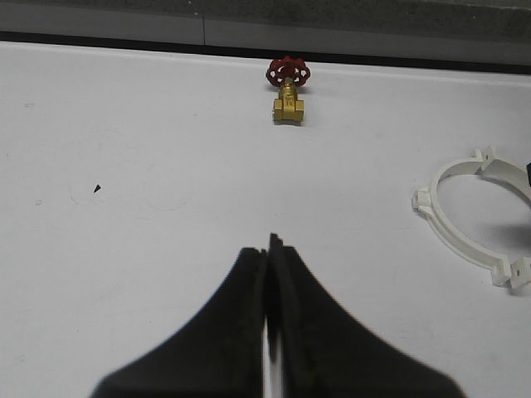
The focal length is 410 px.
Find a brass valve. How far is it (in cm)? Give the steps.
Location: (288, 74)
Edges: (286, 119), (289, 56)
Size in pixels = sqrt((289 - 286)^2 + (119 - 56)^2) = 63 px
Physical size ≈ 7.4 cm
Depth = focal length * physical size / size in pixels = 410 * 7.4 / 63 = 48.2 cm
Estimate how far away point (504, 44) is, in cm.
52.1
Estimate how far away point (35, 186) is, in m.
0.39
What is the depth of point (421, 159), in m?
0.45
